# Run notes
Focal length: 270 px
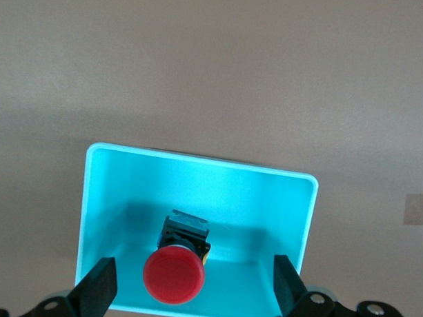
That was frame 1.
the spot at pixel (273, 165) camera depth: 9.1 in
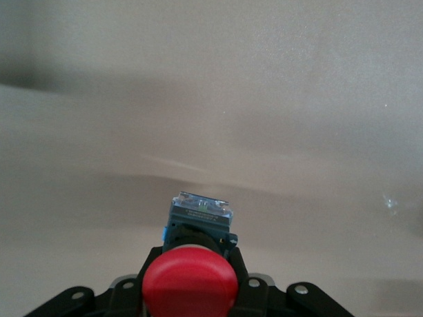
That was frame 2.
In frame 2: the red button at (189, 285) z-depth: 4.2 in
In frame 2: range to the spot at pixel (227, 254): 5.6 in
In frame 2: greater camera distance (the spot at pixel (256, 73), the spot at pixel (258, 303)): the spot at pixel (256, 73)
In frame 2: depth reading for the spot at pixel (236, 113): 7.8 in
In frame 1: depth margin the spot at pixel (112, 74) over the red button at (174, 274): 2.2 in
